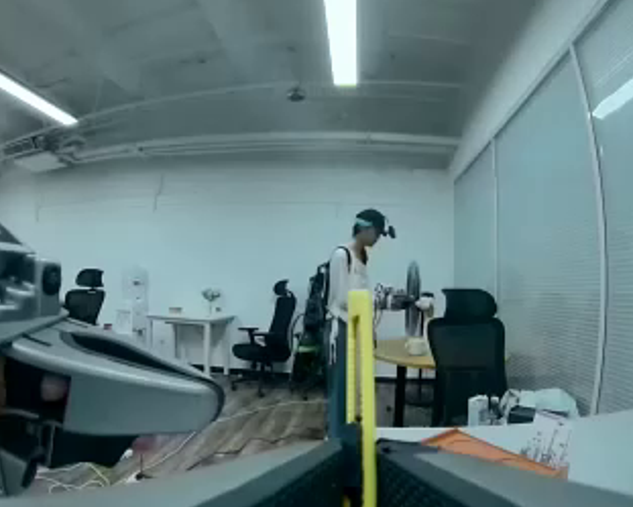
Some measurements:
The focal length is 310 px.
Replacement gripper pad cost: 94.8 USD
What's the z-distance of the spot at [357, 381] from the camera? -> 0.11 meters
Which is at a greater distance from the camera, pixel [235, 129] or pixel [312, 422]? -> pixel [235, 129]
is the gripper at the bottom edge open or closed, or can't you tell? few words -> Looks closed, on a yellow object
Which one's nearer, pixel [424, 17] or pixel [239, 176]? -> pixel [424, 17]
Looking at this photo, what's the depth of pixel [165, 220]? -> 3.95 meters
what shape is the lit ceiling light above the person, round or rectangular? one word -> Rectangular
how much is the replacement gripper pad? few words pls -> 94.8 USD
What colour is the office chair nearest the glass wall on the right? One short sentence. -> The chair is black.
